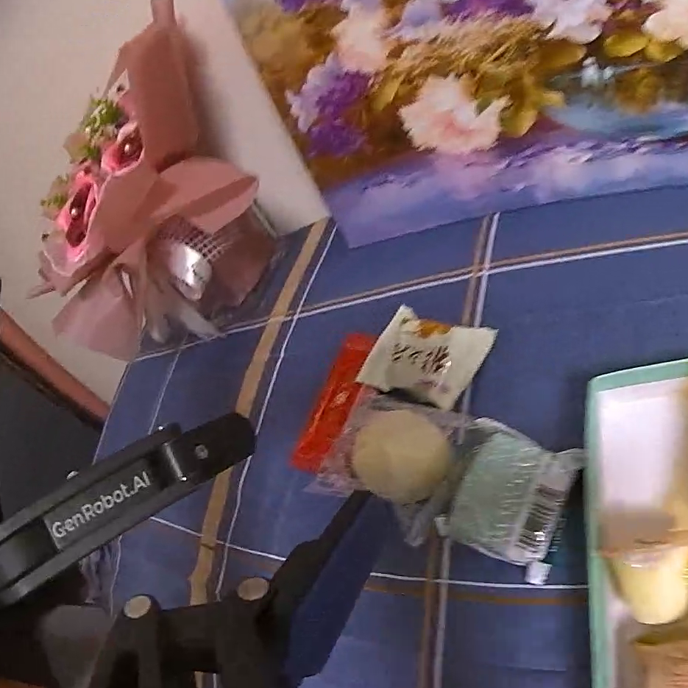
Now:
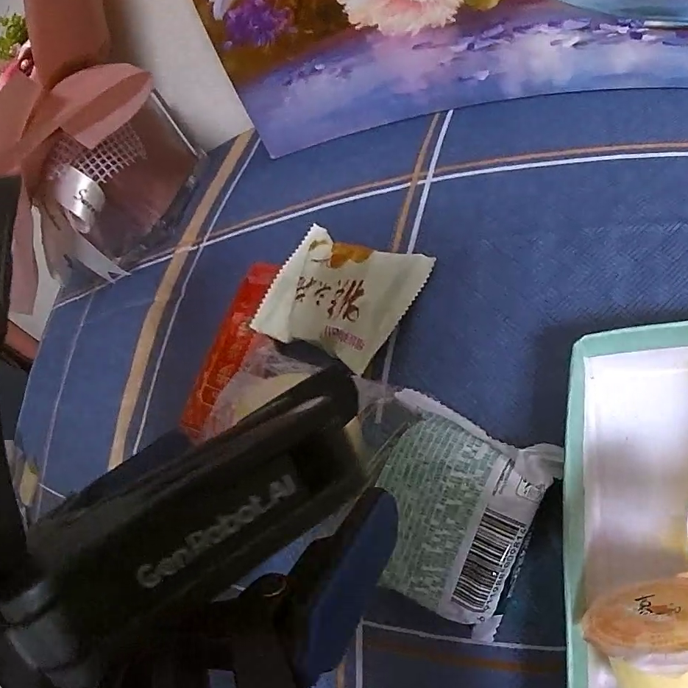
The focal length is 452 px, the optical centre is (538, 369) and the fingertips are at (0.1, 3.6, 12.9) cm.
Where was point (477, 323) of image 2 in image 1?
[526, 372]
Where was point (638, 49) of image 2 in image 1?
[634, 160]
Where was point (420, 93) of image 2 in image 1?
[472, 200]
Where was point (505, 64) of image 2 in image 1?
[536, 177]
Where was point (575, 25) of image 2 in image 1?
[586, 145]
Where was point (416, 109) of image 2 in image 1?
[469, 212]
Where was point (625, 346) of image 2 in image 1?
[624, 382]
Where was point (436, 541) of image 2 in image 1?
[506, 507]
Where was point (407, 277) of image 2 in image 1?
[478, 343]
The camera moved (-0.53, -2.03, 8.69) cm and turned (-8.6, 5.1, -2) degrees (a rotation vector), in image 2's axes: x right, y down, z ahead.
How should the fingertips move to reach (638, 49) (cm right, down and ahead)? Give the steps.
In image 1: (634, 160)
Lens distortion: too large to triangulate
Estimated depth ≈ 21.5 cm
Right of the camera ≈ 5.9 cm
Down from the camera ≈ -19.0 cm
Offset = (right, down, depth) - fingertips = (5.9, -19.0, 21.5) - (0.1, 3.6, 12.9) = (5.8, -22.6, 8.6) cm
Would the fingertips close on that exact spot? no
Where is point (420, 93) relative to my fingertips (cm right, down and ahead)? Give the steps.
In image 1: (472, 200)
Lens distortion: too large to triangulate
Estimated depth ≈ 24.9 cm
Right of the camera ≈ -7.8 cm
Down from the camera ≈ -18.1 cm
Offset = (right, down, depth) - fingertips = (-7.8, -18.1, 24.9) - (0.1, 3.6, 12.9) = (-7.9, -21.7, 12.0) cm
Would the fingertips close on that exact spot? no
